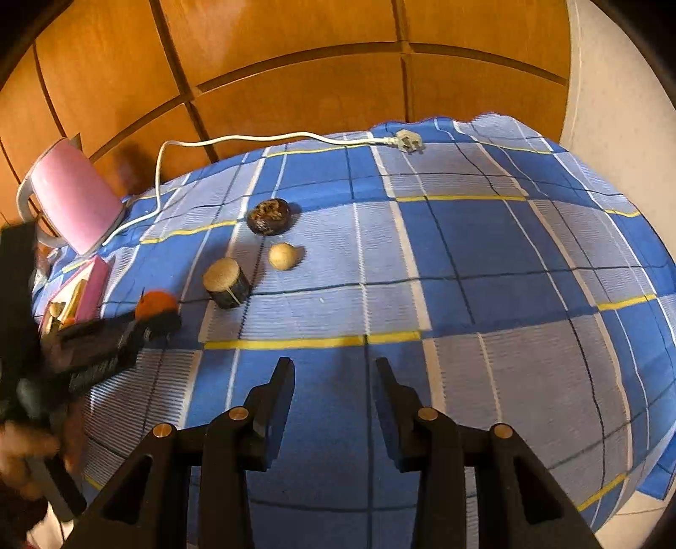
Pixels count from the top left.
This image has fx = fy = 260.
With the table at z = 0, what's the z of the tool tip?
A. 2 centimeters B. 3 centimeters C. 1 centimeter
B
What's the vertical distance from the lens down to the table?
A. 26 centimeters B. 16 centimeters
B
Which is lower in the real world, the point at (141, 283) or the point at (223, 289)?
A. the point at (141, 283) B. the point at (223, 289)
A
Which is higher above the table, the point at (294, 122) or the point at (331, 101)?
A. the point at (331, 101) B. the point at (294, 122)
A
